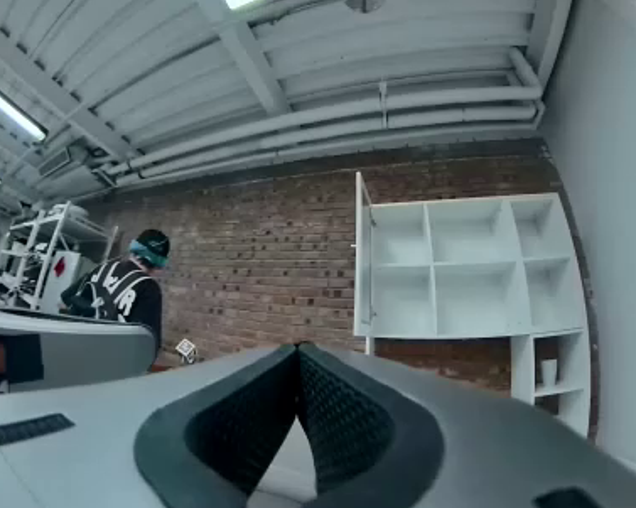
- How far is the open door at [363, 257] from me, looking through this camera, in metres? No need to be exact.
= 1.0
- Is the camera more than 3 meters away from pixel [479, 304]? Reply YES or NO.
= NO
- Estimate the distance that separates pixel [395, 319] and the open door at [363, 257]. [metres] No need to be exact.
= 0.5
